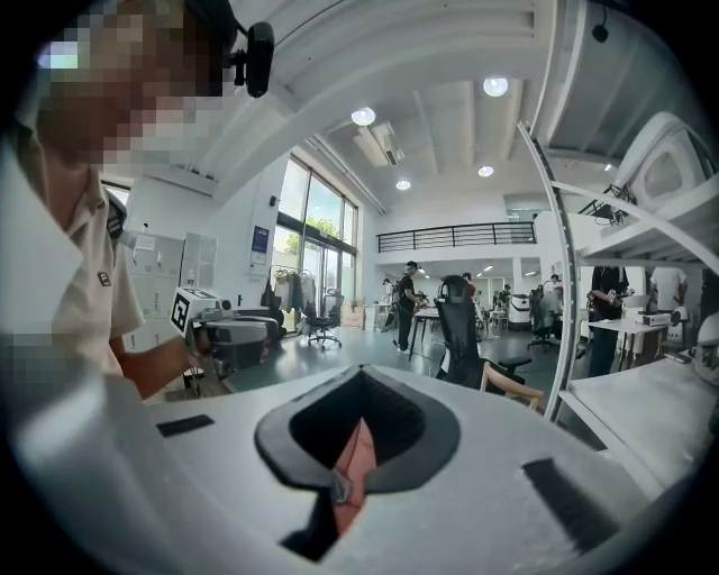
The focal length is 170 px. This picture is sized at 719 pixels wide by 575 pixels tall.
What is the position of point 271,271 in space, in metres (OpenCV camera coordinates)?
(-1.756, -0.201, 3.092)

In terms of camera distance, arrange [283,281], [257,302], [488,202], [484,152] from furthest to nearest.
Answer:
[488,202]
[484,152]
[283,281]
[257,302]

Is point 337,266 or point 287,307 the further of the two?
point 337,266

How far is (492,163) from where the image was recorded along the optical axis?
14.081 ft

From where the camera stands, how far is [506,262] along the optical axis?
4804 millimetres

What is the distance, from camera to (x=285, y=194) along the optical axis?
3.572m

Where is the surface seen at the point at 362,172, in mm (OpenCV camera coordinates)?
(50, -3742, 5216)

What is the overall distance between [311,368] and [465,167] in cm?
767.4

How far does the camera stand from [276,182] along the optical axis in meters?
2.990

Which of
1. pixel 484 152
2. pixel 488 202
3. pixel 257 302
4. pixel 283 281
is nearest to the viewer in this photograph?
pixel 257 302

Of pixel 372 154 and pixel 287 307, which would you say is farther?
pixel 372 154

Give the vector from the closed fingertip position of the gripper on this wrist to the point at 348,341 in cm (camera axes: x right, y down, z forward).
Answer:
(-25.7, 127.8, 347.9)

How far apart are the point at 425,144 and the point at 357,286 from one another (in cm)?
518.4

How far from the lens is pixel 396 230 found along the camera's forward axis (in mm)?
6490

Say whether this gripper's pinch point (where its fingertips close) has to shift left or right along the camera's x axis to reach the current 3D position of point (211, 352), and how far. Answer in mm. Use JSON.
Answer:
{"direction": "left", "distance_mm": 222}

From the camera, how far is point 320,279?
460.6cm

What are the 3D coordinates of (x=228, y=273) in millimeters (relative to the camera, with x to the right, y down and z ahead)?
(-2065, -125, 2251)

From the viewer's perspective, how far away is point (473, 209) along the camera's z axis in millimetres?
5165

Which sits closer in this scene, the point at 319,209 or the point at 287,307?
the point at 287,307

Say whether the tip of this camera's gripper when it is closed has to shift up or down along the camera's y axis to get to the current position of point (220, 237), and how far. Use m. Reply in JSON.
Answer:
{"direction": "up", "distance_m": 0.727}

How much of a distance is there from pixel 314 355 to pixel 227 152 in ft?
10.443

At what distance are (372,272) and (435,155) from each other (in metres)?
4.785

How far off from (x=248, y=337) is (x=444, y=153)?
22.406 feet

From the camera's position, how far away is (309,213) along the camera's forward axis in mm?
4293

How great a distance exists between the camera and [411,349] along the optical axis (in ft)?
8.214

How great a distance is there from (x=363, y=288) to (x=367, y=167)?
13.563 ft

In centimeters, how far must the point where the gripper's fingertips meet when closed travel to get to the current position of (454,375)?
119.5
